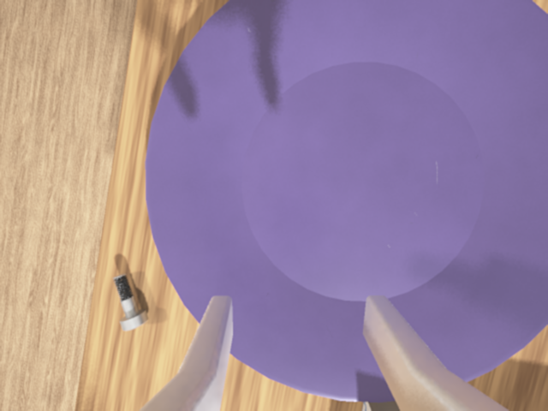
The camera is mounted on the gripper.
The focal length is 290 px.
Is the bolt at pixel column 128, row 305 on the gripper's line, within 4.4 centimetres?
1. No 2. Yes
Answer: 1
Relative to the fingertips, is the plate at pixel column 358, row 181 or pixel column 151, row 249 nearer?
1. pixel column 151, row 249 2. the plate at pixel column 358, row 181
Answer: 2
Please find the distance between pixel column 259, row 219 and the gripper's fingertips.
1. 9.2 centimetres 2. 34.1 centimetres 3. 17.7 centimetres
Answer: 1
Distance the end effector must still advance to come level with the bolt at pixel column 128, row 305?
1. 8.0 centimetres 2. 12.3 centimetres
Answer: 1
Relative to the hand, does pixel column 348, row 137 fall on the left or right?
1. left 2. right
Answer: 2
